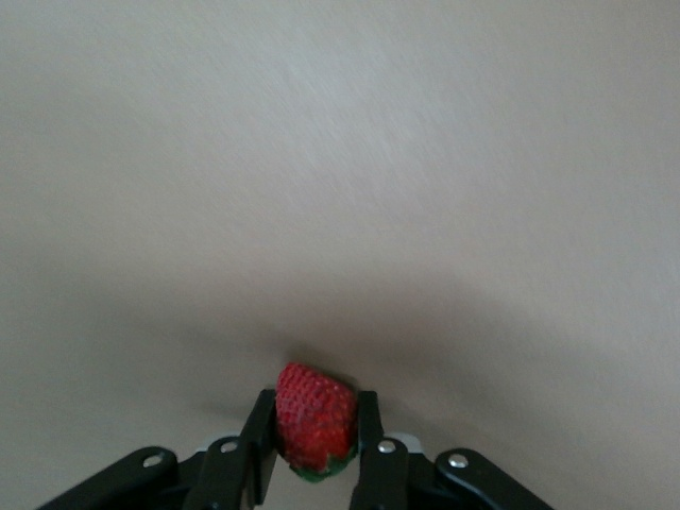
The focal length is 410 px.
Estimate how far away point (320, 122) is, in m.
0.153
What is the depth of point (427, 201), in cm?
15.3
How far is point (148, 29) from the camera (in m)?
0.154
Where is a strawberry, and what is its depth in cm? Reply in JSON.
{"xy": [315, 404], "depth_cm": 13.4}
